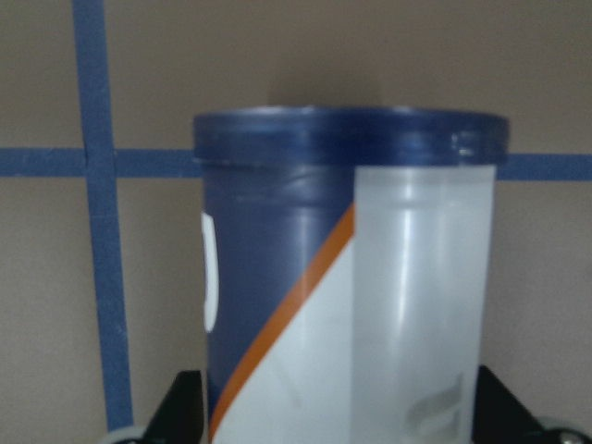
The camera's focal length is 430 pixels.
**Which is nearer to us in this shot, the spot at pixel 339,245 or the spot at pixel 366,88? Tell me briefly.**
The spot at pixel 339,245, I think.

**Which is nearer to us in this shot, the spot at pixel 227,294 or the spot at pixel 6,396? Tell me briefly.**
The spot at pixel 227,294, I think.

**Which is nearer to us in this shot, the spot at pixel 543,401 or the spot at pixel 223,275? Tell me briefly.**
The spot at pixel 223,275, I think.

